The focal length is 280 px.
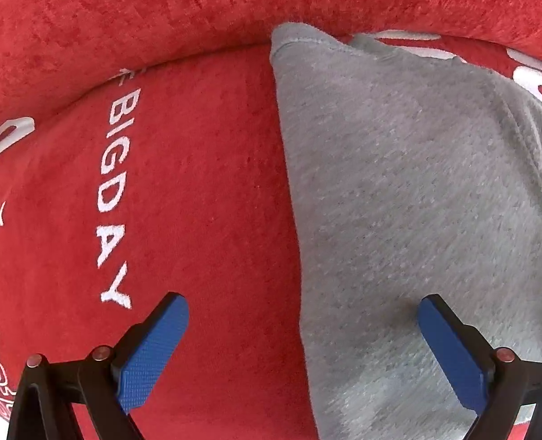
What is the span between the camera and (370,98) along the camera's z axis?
5.38 inches

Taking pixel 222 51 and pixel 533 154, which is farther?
pixel 222 51

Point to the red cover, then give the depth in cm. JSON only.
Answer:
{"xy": [165, 187], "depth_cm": 19.4}

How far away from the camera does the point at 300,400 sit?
0.495ft

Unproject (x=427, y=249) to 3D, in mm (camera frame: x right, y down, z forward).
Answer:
(73, 14, 115)

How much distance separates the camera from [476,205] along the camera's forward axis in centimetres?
11.5

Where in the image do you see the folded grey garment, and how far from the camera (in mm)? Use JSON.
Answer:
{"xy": [425, 214], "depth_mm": 117}

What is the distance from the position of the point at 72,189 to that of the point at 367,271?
258 mm

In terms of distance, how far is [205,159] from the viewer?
19.4 centimetres

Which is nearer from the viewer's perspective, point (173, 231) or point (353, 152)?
point (353, 152)

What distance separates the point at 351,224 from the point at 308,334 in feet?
0.176

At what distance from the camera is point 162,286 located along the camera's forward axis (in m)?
0.178

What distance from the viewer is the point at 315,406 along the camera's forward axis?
0.110m

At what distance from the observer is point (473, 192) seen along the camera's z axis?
4.59 inches

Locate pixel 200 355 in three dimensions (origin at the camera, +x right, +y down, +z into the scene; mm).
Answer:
(-49, 89, 165)

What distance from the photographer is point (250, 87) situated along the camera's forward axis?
20.1 centimetres

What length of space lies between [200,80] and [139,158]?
83 mm

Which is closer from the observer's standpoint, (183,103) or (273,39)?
(273,39)

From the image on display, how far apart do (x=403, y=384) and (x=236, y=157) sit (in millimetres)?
173
